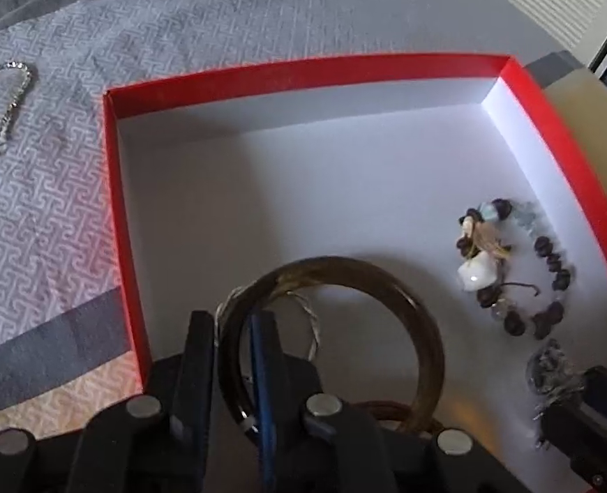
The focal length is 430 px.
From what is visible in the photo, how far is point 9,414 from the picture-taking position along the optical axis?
0.113m

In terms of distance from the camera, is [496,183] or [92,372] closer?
[92,372]

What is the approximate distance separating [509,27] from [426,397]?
0.314 meters

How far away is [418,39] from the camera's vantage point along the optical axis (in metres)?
0.249

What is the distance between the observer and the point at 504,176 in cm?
20.7

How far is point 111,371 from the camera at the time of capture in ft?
0.431

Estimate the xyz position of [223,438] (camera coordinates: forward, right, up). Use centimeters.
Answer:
(13.0, -2.4, -6.4)

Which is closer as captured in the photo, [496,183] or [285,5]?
[496,183]

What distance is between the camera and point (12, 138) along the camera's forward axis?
0.515ft

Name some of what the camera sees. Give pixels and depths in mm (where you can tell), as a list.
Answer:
- red box (579, 161): 176 mm
- dark brown bangle (418, 328)

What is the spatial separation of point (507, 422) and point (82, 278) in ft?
0.583

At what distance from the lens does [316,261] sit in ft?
0.504

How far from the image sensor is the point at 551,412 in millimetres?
143

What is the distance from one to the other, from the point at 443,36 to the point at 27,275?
283mm

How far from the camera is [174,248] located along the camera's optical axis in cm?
15.5

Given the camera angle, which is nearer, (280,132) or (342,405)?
(342,405)

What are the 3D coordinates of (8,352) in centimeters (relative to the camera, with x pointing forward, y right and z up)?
(12.2, -10.2, -4.0)

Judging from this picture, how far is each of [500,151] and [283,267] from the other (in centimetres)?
14.4
